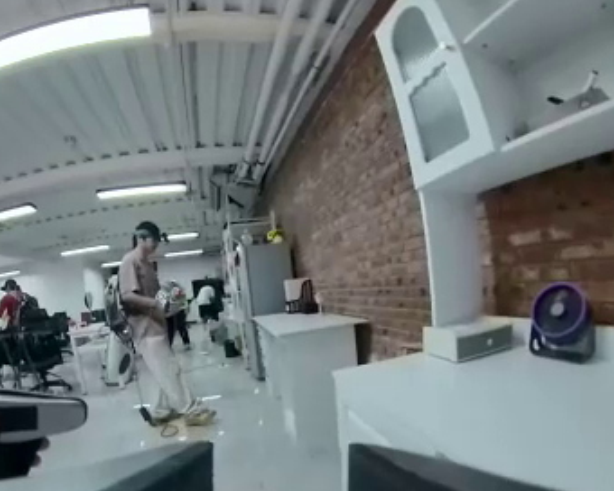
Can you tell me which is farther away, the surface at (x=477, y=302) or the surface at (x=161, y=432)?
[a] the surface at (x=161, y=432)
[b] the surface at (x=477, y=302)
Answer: [a]
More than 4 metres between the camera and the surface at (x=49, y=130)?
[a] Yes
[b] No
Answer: [b]
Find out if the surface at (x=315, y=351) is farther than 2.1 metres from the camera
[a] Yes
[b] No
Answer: [b]
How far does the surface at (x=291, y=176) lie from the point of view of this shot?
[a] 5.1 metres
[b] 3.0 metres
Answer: [b]
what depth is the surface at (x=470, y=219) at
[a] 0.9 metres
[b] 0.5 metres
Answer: [a]
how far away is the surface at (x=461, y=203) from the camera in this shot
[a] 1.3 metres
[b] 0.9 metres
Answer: [b]
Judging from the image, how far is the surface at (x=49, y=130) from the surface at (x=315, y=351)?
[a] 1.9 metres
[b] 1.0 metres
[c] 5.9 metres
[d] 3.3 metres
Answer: [d]
